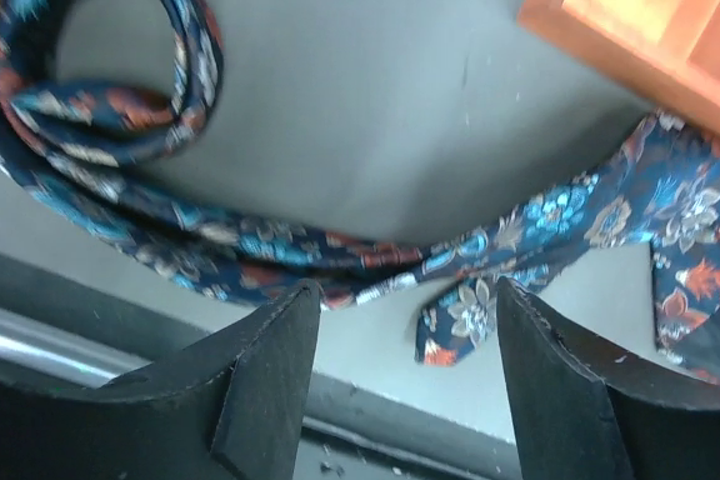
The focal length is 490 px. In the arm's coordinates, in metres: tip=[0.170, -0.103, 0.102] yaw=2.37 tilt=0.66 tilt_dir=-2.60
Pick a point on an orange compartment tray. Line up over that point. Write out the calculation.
Orange compartment tray: at (680, 14)
Where the gripper would land: (370, 223)
Error right in the picture ≈ 0.151 m
Error up in the picture ≈ 0.098 m
Picture right, in the arm's axes = (cos(yaw), sin(yaw)) = (cos(2.37), sin(2.37)) = (-0.717, 0.697)
Picture up, in the arm's axes = (-sin(yaw), cos(yaw)) = (-0.697, -0.717)
Move = error right × picture right + error up × picture up = 0.151 × (-0.717, 0.697) + 0.098 × (-0.697, -0.717) = (-0.177, 0.035) m
Target = tip + move = (0.170, -0.103) + (-0.177, 0.035) = (-0.007, -0.068) m
Distance to move = √((-0.177)² + 0.035²) = 0.180 m
Lined up already (within 0.02 m)? 0.180 ≥ 0.02, so no
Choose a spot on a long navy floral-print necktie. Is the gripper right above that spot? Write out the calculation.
Long navy floral-print necktie: at (678, 190)
Where the gripper would land: (370, 223)
Error right in the picture ≈ 0.144 m
Error up in the picture ≈ 0.016 m
Picture right, in the arm's axes = (cos(yaw), sin(yaw)) = (cos(2.37), sin(2.37)) = (-0.717, 0.697)
Picture up, in the arm's axes = (-sin(yaw), cos(yaw)) = (-0.697, -0.717)
Move = error right × picture right + error up × picture up = 0.144 × (-0.717, 0.697) + 0.016 × (-0.697, -0.717) = (-0.114, 0.089) m
Target = tip + move = (0.170, -0.103) + (-0.114, 0.089) = (0.056, -0.014) m
Distance to move = √((-0.114)² + 0.089²) = 0.145 m
Lined up (within 0.02 m)? 0.145 ≥ 0.02, so no
